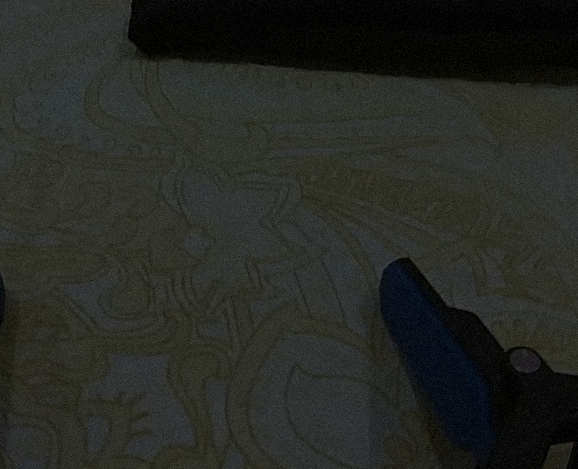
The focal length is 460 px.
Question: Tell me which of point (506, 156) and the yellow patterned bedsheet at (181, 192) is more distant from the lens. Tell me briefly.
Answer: Point (506, 156) is farther.

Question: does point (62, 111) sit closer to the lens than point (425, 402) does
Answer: no

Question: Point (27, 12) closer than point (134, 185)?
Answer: no

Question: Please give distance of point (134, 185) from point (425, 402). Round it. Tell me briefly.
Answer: Looks like 11 centimeters.

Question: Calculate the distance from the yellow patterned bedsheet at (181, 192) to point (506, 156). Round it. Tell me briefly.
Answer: It's about 13 centimeters.

